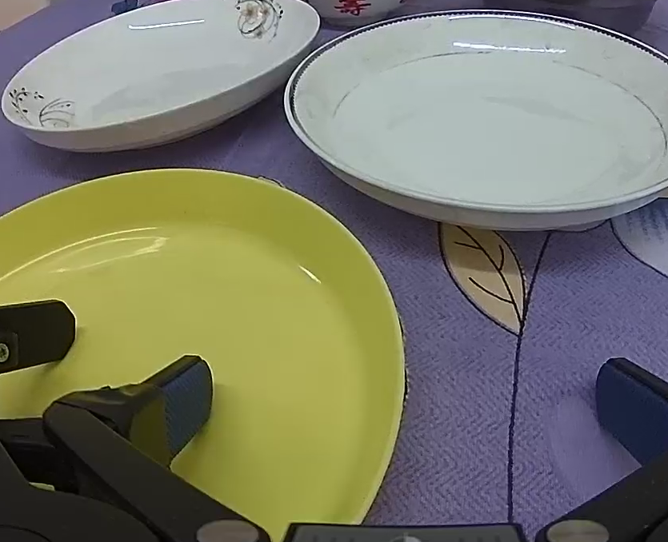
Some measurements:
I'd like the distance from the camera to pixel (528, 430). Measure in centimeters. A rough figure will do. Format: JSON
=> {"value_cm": 14}
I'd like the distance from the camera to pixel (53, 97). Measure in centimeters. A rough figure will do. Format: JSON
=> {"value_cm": 30}
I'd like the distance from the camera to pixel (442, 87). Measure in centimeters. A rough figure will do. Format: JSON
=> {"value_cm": 26}
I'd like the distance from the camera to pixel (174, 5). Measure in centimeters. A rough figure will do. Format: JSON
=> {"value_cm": 35}
